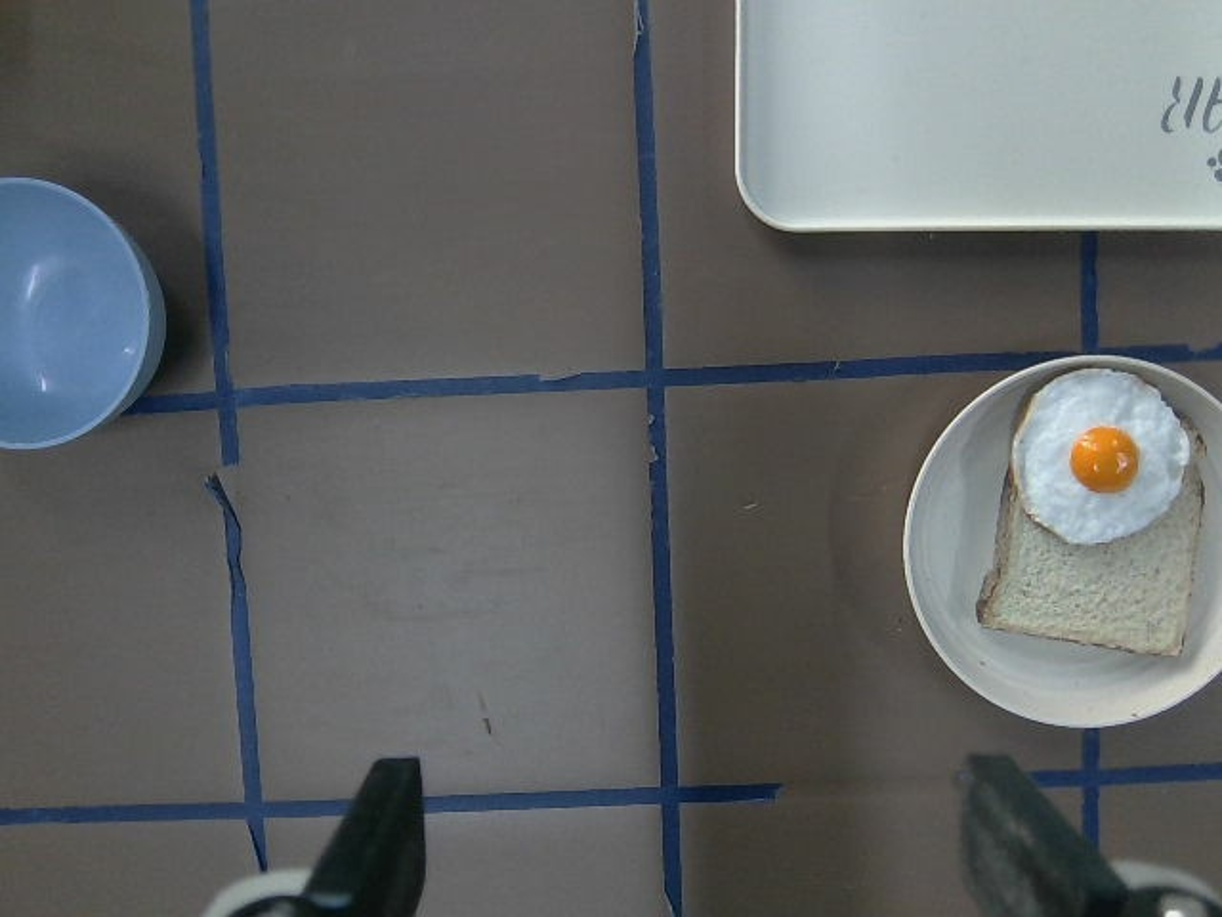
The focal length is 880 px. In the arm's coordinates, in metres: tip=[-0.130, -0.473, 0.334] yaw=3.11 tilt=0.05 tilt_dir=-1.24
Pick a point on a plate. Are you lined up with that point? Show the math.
Plate: pixel (1058, 682)
Spot straight below the gripper: (649, 527)
Offset right in the image ≈ 0.227 m
Offset up in the image ≈ -0.087 m
Image right, in the arm's axes = (cos(yaw), sin(yaw)) = (cos(3.11), sin(3.11)) = (-1.000, 0.032)
Image up, in the arm's axes = (-sin(yaw), cos(yaw)) = (-0.032, -1.000)
Move = offset right × image right + offset up × image up = 0.227 × (-1.000, 0.032) + (-0.087) × (-0.032, -1.000) = (-0.224, 0.094) m
Goal = tip + move = (-0.130, -0.473) + (-0.224, 0.094) = (-0.354, -0.379) m
Length of the move = √((-0.224)² + 0.094²) = 0.243 m
Lined up (within 0.02 m)? 0.243 ≥ 0.02, so no
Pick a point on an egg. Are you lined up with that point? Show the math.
Egg: pixel (1100, 453)
Spot straight below the gripper: (649, 527)
Offset right in the image ≈ 0.233 m
Offset up in the image ≈ 0.041 m
Image right, in the arm's axes = (cos(yaw), sin(yaw)) = (cos(3.11), sin(3.11)) = (-1.000, 0.032)
Image up, in the arm's axes = (-sin(yaw), cos(yaw)) = (-0.032, -1.000)
Move = offset right × image right + offset up × image up = 0.233 × (-1.000, 0.032) + 0.041 × (-0.032, -1.000) = (-0.234, -0.034) m
Goal = tip + move = (-0.130, -0.473) + (-0.234, -0.034) = (-0.364, -0.507) m
Length of the move = √((-0.234)² + (-0.034)²) = 0.236 m
Lined up (within 0.02 m)? 0.236 ≥ 0.02, so no
